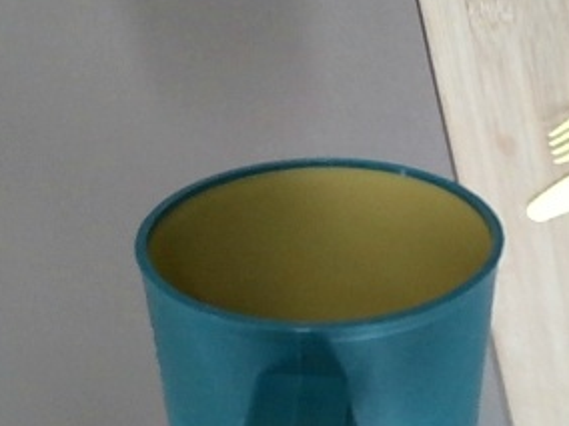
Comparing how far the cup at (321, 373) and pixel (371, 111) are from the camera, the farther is pixel (371, 111).
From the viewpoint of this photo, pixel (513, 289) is 0.42 meters away.
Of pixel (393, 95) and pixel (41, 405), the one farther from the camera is pixel (41, 405).
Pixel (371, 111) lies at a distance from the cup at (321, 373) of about 0.28 meters.
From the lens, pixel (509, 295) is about 0.43 meters away.
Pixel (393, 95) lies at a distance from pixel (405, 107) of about 0.01 meters.
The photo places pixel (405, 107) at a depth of 0.41 meters.
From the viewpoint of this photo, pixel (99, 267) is 0.45 meters away.
